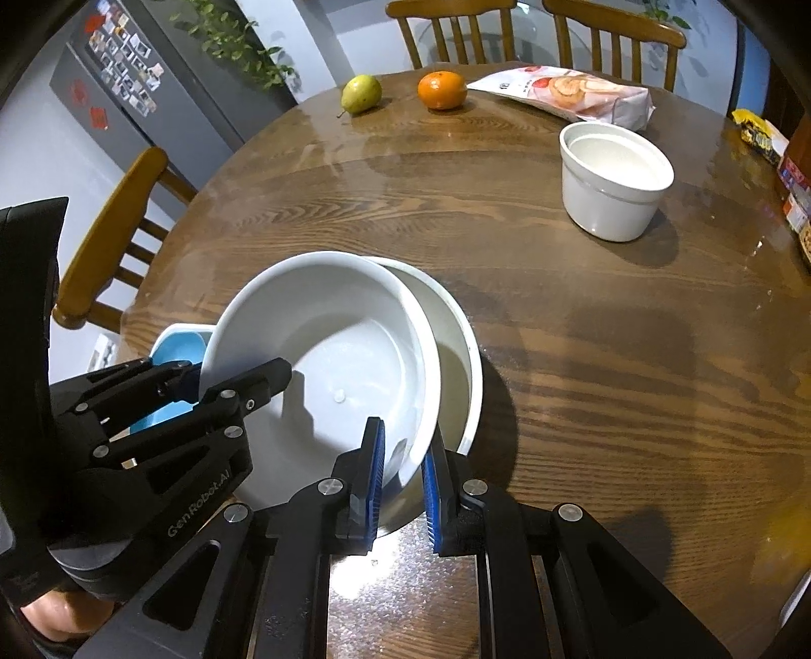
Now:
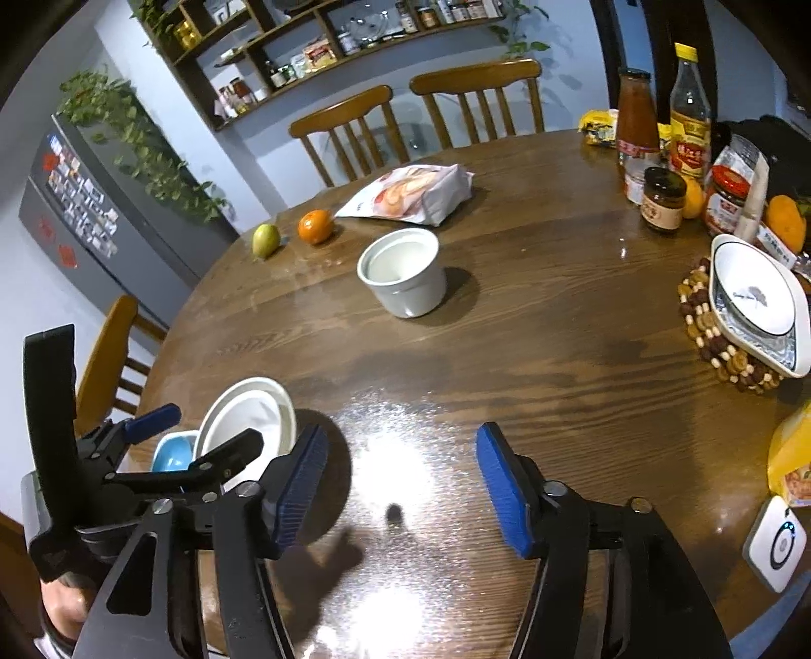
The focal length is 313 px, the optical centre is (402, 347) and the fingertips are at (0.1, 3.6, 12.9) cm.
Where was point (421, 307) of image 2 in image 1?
[623, 232]
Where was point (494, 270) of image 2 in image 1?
[686, 225]
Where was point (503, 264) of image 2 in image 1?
[694, 222]
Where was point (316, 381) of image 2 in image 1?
[447, 281]
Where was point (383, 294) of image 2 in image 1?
[583, 188]
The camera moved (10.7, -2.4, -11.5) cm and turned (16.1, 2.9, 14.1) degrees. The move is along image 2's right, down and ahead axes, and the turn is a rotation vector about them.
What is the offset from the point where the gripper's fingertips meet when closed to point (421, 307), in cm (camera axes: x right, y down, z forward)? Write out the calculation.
Match in image 1: (623, 232)
Lens distortion: too large to triangulate
Depth ≈ 30.6 cm
Right of the camera = (x - centre x) * depth / focal length = (421 - 402) * 30.6 / 313 = 1.9 cm
Down from the camera = (y - centre y) * depth / focal length = (307 - 347) * 30.6 / 313 = -3.9 cm
From the fingertips = (right, down, depth) - fingertips = (1.9, -3.9, 30.6) - (0.1, 3.6, 12.9) = (1.8, -7.5, 17.7) cm
Between the fingers? no
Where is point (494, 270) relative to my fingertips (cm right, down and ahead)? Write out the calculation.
Match in image 1: (686, 225)
Lens distortion: too large to triangulate
Depth ≈ 32.2 cm
Right of the camera ≈ 10.0 cm
Down from the camera ≈ -8.3 cm
From the fingertips = (right, down, depth) - fingertips = (10.0, -8.3, 32.2) - (0.1, 3.6, 12.9) = (9.9, -11.9, 19.3) cm
Between the fingers? no
